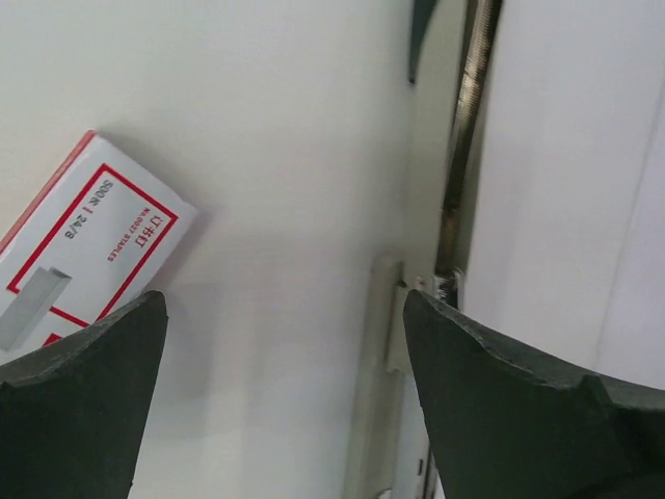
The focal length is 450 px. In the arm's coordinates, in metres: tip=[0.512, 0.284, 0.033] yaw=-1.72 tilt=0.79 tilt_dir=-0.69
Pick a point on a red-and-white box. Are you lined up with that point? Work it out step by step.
Red-and-white box: pixel (70, 256)
Where the gripper would land if lowered vertically: (256, 282)
Error right in the image ≈ -0.062 m
Error up in the image ≈ 0.017 m
Image right, in the arm's axes = (cos(yaw), sin(yaw)) = (cos(-1.72), sin(-1.72)) = (-0.149, -0.989)
Image up, in the arm's axes = (-sin(yaw), cos(yaw)) = (0.989, -0.149)
Move = error right · image right + error up · image up = -0.062 · (-0.149, -0.989) + 0.017 · (0.989, -0.149) = (0.026, 0.059) m
New position = tip + move = (0.512, 0.284) + (0.026, 0.059) = (0.538, 0.343) m
Length of the move = √(0.026² + 0.059²) = 0.064 m
Lined up (within 0.02 m)? 0.064 ≥ 0.02, so no
